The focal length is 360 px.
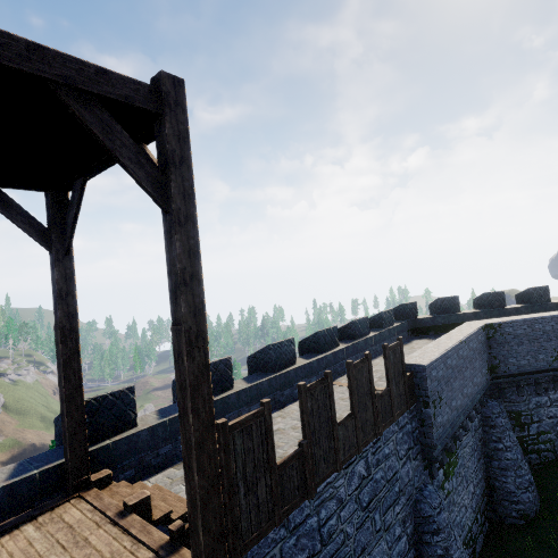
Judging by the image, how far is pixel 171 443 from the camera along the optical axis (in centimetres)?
918

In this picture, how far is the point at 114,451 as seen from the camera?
26.9 feet

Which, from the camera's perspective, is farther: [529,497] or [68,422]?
[529,497]

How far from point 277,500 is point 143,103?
262 inches

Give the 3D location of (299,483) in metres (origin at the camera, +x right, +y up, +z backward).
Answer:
(0.42, -3.98, -7.24)

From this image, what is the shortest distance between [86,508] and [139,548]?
1.72m

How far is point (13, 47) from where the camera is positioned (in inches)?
126

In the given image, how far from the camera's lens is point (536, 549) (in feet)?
47.7

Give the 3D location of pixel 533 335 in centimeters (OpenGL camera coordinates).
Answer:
(1262, -281, -1753)

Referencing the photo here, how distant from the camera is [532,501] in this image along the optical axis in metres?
16.0

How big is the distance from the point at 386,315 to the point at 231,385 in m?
10.9

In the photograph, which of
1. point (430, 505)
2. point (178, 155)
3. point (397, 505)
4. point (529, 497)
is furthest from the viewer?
point (529, 497)

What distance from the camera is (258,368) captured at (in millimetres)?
12781

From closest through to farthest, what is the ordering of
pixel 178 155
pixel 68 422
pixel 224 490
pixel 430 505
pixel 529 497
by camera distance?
pixel 178 155 → pixel 224 490 → pixel 68 422 → pixel 430 505 → pixel 529 497

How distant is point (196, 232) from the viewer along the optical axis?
4.42 m

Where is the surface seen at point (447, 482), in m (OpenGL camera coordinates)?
(6.14, -7.38, -13.24)

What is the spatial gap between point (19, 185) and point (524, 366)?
2075cm

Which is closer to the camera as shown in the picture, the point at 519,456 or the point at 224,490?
the point at 224,490

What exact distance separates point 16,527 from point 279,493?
165 inches

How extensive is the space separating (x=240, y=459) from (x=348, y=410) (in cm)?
572

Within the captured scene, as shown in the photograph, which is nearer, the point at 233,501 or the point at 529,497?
the point at 233,501

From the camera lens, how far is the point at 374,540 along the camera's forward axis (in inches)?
363

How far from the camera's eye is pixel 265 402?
21.8 feet
